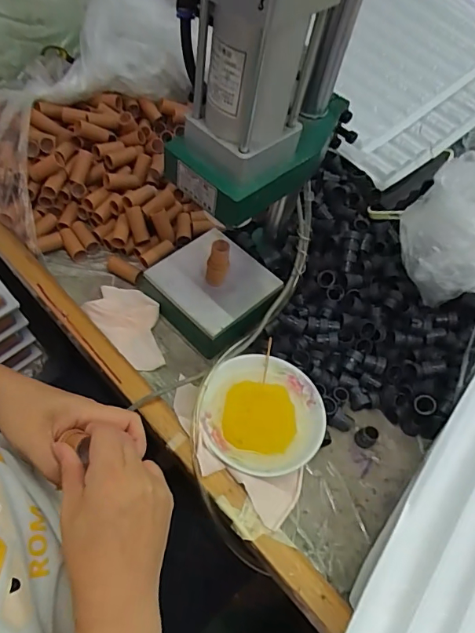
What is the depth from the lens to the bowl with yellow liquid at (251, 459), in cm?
48.8
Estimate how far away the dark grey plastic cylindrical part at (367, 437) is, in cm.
48.7
